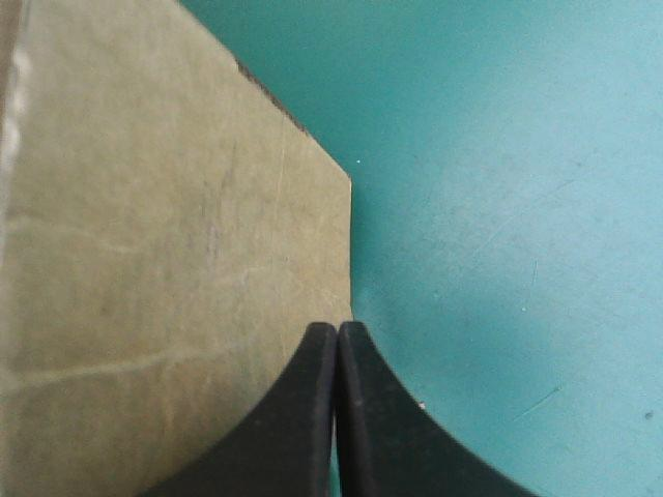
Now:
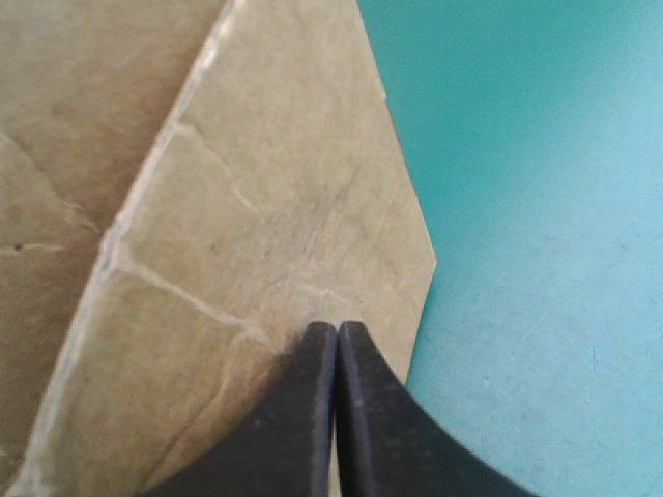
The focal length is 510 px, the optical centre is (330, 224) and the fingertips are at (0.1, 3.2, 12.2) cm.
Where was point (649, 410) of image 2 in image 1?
[576, 318]
